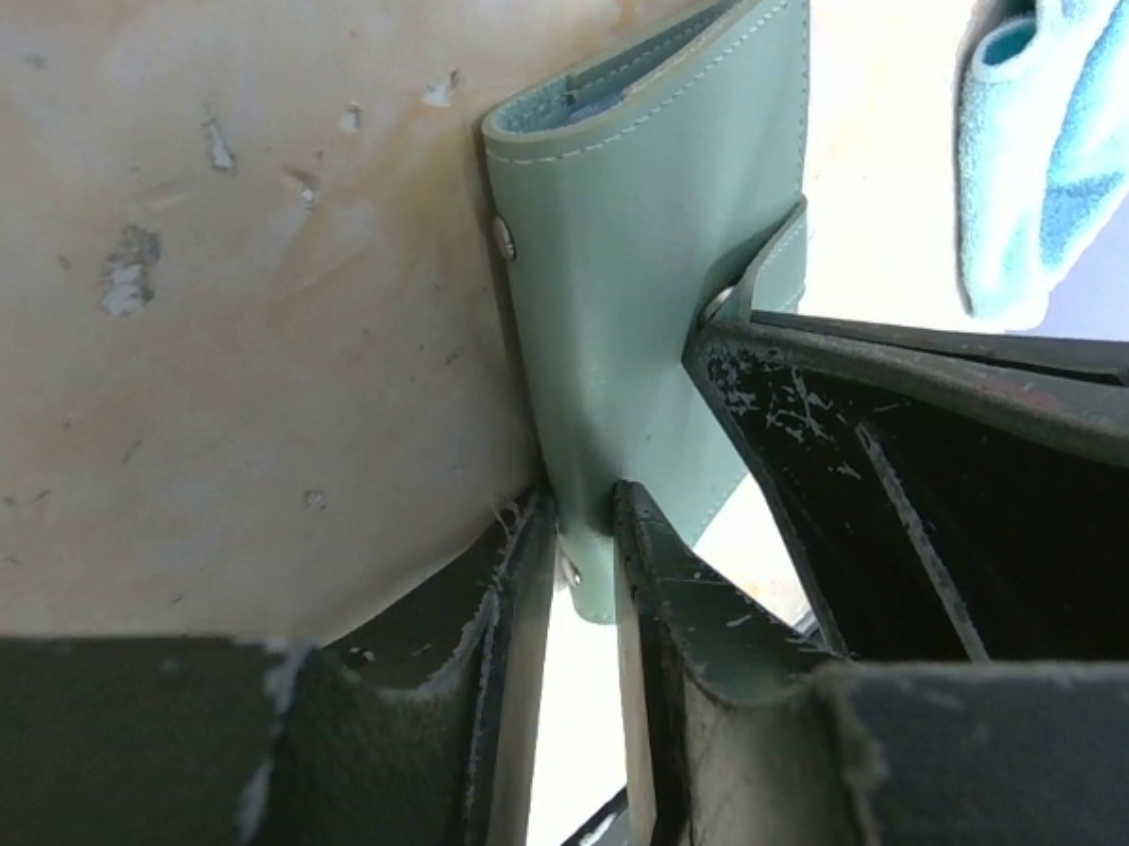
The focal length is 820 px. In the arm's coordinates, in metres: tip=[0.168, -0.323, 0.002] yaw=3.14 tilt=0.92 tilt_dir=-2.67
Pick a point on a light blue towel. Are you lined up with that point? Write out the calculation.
Light blue towel: pixel (1073, 70)
Where the gripper would land, going straight down: (571, 498)
Error right in the image ≈ 0.285 m
Error up in the image ≈ 0.049 m
Image right, in the arm's axes = (cos(yaw), sin(yaw)) = (cos(3.14), sin(3.14)) = (-1.000, 0.002)
Image up, in the arm's axes = (-sin(yaw), cos(yaw)) = (-0.002, -1.000)
Move = error right × image right + error up × image up = 0.285 × (-1.000, 0.002) + 0.049 × (-0.002, -1.000) = (-0.285, -0.048) m
Target = tip + move = (0.168, -0.323) + (-0.285, -0.048) = (-0.117, -0.371) m
Distance to move = √((-0.285)² + (-0.048)²) = 0.289 m
Lined up (within 0.02 m)? 0.289 ≥ 0.02, so no
